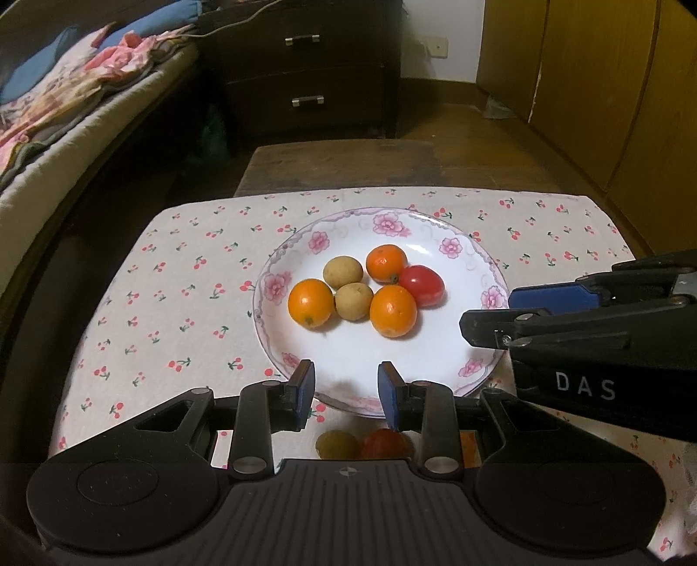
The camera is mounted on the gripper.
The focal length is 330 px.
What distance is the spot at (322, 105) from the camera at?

~872 mm.

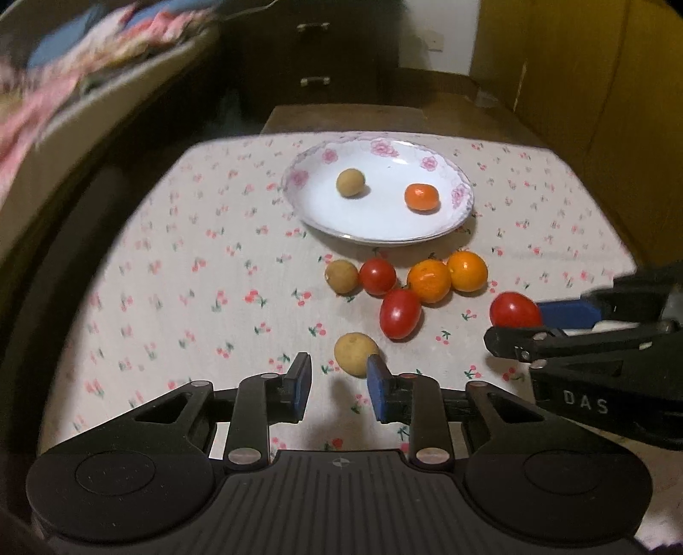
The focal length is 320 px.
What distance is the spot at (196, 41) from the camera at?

~550 mm.

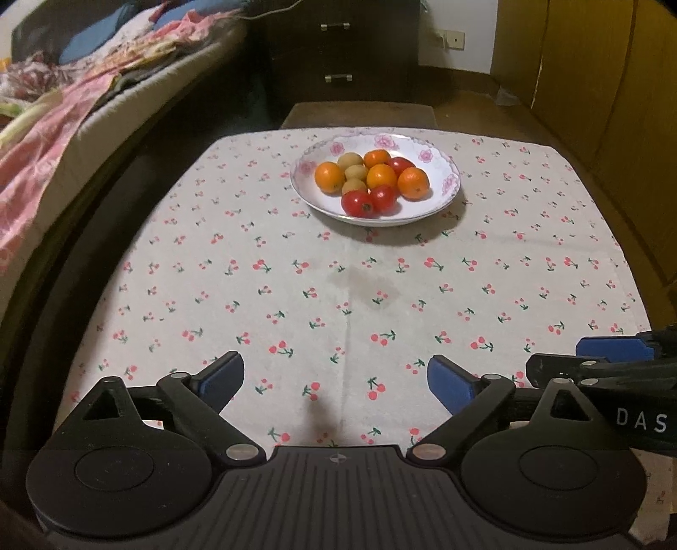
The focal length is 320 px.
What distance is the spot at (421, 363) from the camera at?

~234 mm.

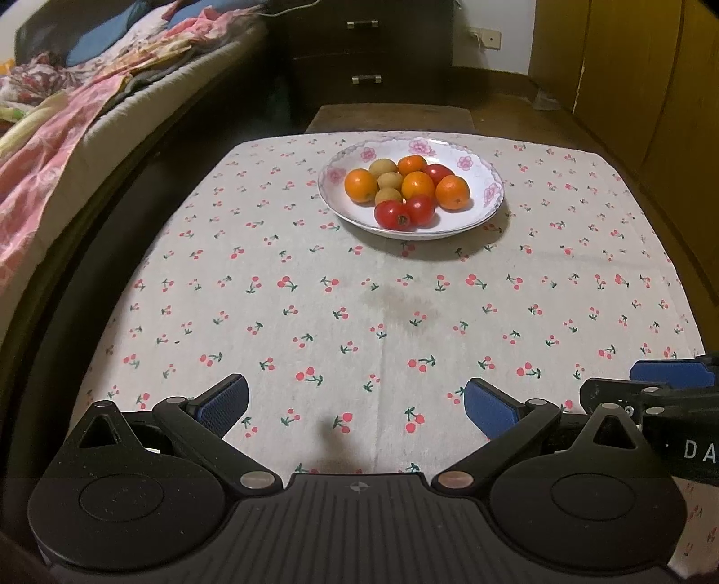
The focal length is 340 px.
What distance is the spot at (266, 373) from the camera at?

~240 mm.

